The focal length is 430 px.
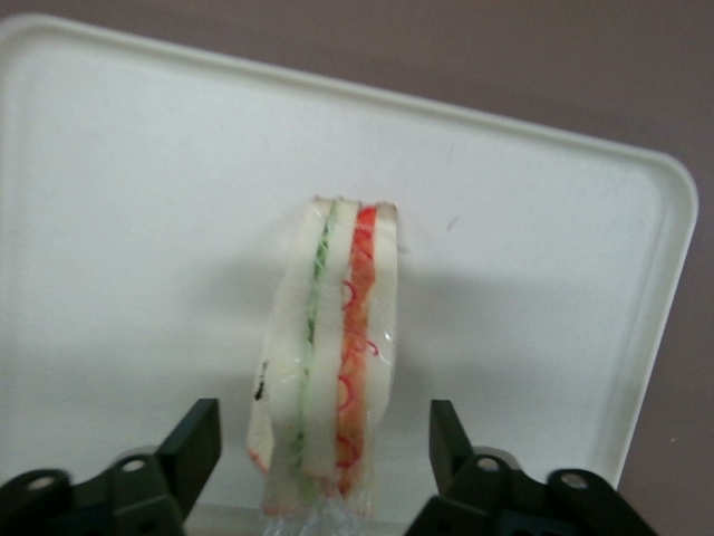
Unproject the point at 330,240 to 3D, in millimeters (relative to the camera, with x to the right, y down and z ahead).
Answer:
(-12, -14, 184)

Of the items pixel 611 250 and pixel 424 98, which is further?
pixel 611 250

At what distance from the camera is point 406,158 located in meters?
0.232

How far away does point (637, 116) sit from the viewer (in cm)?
24.1

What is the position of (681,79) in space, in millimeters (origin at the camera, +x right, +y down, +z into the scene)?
(179, -108, 240)

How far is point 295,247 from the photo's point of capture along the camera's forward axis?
0.191m

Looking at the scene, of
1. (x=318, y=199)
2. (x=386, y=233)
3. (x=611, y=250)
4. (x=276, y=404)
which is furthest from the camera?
(x=611, y=250)

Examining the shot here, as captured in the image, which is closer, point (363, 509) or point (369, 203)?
point (363, 509)

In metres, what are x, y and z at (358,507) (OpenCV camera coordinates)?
(-0.001, 0.094, 0.174)

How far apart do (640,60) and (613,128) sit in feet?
0.125

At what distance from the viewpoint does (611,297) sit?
0.842 ft

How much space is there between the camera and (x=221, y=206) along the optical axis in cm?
22.7

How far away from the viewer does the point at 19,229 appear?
21.8 centimetres

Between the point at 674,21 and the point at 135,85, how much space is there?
0.939 feet

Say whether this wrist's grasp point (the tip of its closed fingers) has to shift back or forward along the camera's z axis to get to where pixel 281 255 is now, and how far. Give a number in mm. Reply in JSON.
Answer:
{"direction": "forward", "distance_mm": 69}

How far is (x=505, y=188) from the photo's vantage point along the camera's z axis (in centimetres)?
24.0

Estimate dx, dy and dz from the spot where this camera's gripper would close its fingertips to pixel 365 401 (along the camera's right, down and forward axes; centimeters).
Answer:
(1.4, -0.4, 0.0)

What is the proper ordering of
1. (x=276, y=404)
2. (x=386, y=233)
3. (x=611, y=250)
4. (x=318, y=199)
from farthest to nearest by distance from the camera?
1. (x=611, y=250)
2. (x=318, y=199)
3. (x=386, y=233)
4. (x=276, y=404)

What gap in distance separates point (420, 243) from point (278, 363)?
111 mm

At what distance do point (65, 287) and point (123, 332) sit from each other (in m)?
0.037

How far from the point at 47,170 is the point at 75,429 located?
0.139 metres

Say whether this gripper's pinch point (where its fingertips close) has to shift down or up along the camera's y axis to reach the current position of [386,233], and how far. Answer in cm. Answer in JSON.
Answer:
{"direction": "up", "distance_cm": 7.0}

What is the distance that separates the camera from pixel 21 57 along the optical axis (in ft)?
0.675

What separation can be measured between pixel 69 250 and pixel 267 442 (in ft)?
0.480

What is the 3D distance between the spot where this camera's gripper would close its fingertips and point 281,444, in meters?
0.022

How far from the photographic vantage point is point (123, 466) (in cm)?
10.8
